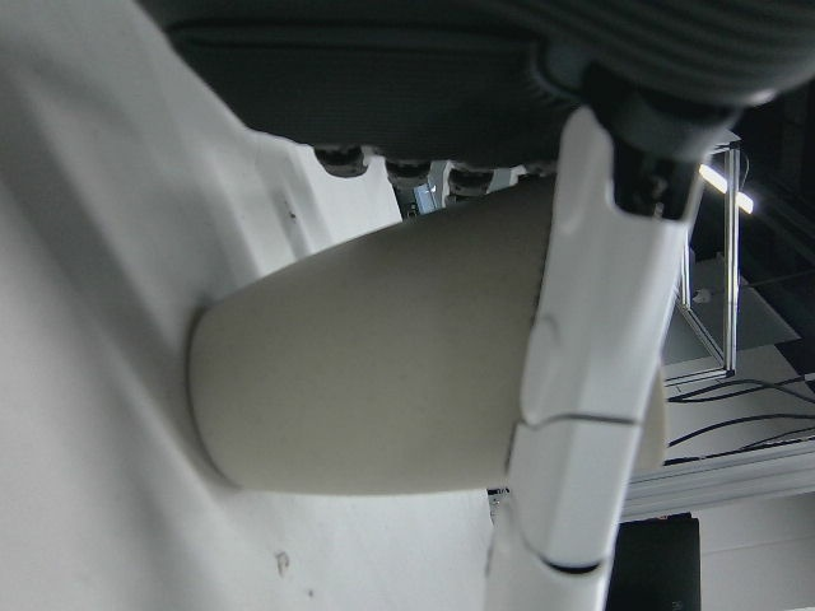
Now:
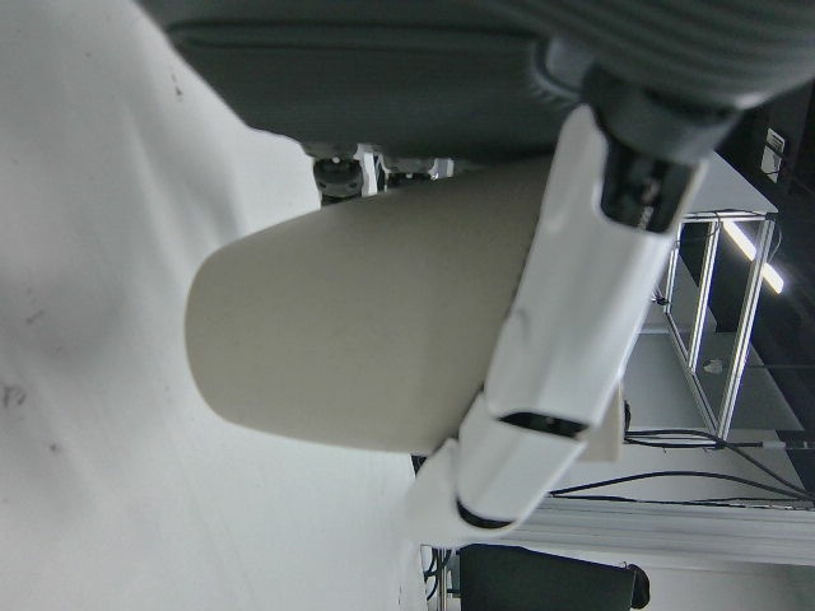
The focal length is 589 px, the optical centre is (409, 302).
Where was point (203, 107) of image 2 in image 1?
[307, 219]
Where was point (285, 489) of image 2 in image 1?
[426, 543]
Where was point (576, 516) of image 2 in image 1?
[647, 485]
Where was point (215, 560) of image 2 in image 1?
out of view
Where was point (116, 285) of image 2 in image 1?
hidden
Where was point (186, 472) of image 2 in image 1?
[377, 565]
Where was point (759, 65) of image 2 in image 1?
on the gripper
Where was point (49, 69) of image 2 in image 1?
[231, 246]
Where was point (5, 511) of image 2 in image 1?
out of view
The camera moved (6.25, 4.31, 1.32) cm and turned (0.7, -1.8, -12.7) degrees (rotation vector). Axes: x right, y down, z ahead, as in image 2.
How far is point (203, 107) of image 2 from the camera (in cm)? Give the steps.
Match in image 1: (307, 219)
Lens distortion: small
Corrected for the turn = (307, 219) rotated by (-0.7, 1.8, 12.7) degrees = (346, 208)
Shift in x = 346 - 203 = 143 px
Pixels from centre = 346 - 409 = -63 px
Depth = (focal length * move right - pixels from centre * move ahead) / shift = (589 * 6.25 - (-63) * 1.32) / 143 = (3681.25 - (-83.16)) / 143 = 3764.41 / 143 = 26.3 cm
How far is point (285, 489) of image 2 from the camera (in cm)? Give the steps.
Match in image 1: (426, 543)
Lens distortion: small
Corrected for the turn = (426, 543) rotated by (-0.7, 1.8, 12.7) degrees = (390, 551)
Shift in x = 390 - 285 = 105 px
Pixels from centre = 390 - 409 = -19 px
Depth = (focal length * move right - pixels from centre * move ahead) / shift = (589 * 6.25 - (-19) * 1.32) / 105 = (3681.25 - (-25.08)) / 105 = 3706.33 / 105 = 35.3 cm
